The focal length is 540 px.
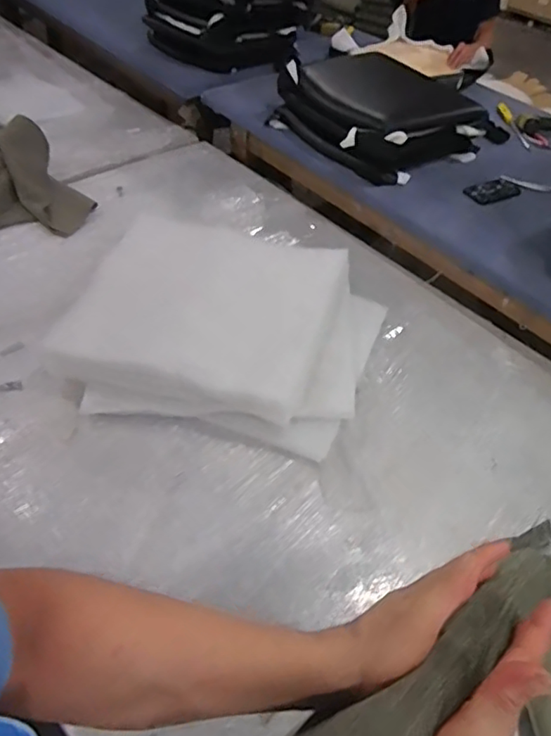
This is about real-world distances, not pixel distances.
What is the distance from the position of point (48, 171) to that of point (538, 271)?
140.3 centimetres

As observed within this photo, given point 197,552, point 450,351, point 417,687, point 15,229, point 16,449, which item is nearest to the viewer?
point 417,687

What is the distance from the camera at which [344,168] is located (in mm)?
1634

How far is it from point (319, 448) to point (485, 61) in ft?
5.733

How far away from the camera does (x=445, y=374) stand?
123.5cm

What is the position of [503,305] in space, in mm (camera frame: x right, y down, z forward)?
(577, -157, 1374)

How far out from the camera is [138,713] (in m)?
0.370

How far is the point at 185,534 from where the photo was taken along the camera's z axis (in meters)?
0.922

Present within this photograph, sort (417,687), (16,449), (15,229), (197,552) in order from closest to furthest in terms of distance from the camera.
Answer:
(417,687) → (197,552) → (16,449) → (15,229)

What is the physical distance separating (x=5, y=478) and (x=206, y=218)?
33.44 inches

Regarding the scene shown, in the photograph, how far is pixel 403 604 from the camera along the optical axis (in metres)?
0.383

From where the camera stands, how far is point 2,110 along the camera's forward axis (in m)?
1.691

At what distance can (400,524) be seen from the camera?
38.31 inches

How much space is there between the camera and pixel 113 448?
1017 mm

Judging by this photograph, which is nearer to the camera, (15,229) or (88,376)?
(88,376)

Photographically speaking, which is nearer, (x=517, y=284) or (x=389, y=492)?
(x=389, y=492)

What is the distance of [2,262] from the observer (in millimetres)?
1350

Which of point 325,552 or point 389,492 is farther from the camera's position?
point 389,492

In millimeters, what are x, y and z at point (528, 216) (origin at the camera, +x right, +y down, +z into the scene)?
(675, -405, 1452)

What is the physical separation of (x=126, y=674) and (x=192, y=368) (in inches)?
29.77

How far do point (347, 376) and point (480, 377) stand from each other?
0.339m

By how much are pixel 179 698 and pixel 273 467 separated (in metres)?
0.660

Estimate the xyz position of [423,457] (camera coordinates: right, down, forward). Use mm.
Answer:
(295, 179, 1083)
